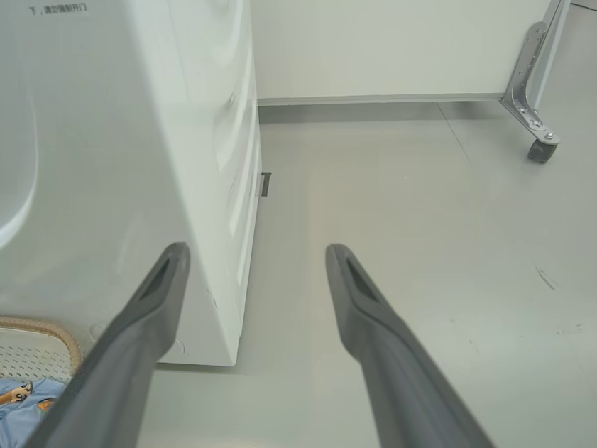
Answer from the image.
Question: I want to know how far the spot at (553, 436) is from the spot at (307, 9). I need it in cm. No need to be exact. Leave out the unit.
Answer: 74

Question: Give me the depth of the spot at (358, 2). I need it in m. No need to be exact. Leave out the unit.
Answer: 0.67

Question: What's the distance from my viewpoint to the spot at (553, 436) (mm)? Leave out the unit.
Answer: 408

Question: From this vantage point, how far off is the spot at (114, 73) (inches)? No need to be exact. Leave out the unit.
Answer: 6

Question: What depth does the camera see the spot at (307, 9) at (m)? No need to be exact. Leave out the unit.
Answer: 0.67

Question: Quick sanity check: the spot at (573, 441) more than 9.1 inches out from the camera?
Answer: Yes.

